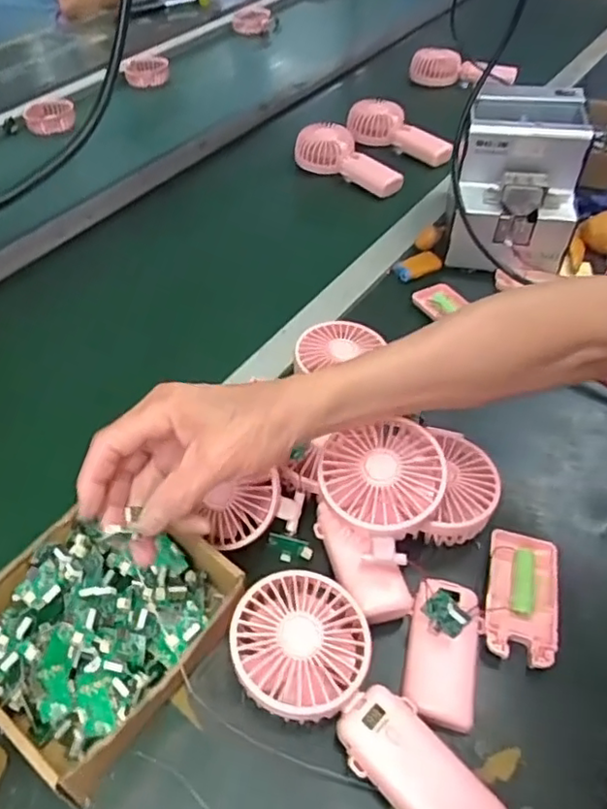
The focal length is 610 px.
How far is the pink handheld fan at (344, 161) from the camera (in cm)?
90.4
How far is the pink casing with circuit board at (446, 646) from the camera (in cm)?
40.7
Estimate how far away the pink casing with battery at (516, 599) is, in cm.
44.1
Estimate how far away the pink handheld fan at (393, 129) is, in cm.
94.1
